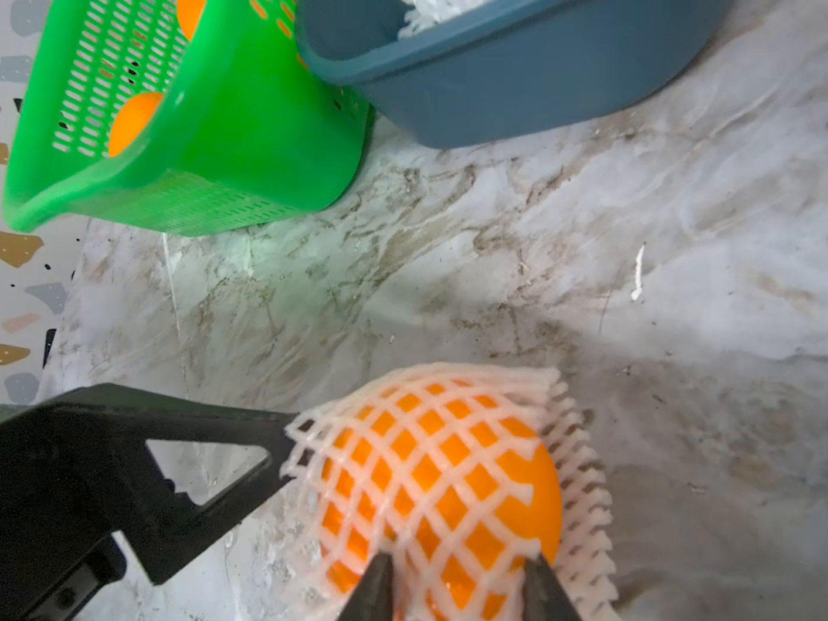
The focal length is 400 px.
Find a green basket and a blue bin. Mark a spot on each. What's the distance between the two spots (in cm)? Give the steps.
Green basket: pixel (245, 152), depth ≈ 17.3 cm
Blue bin: pixel (527, 67), depth ≈ 13.0 cm
Difference in the image plane ≈ 11.6 cm
Depth difference = 17.3 - 13.0 = 4.3 cm
Total distance = sqrt(difference in the image plane^2 + depth difference^2) = sqrt(11.6^2 + 4.3^2) = 12.4 cm
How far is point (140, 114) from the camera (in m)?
0.247
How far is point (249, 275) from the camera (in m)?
0.268
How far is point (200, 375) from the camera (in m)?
0.278
